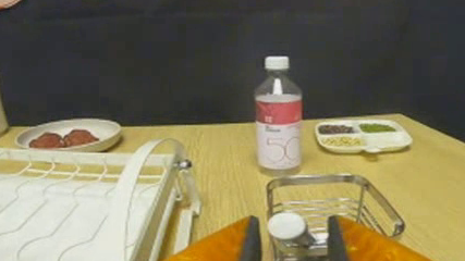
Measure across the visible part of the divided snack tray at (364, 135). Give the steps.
Physical span ≈ 15.8 cm
Opposite edges: (315, 137), (411, 137)
Span in the image = 411 - 315 = 96 px
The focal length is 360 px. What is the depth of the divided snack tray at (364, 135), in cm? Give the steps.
Depth = focal length · physical span / span in the image = 360 · 15.8 / 96 = 59.2 cm
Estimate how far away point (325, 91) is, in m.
0.758
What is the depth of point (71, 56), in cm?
69.2
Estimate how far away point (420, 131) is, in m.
0.644
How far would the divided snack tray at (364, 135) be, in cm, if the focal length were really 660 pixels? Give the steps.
Depth = focal length · physical span / span in the image = 660 · 15.8 / 96 = 108.6 cm
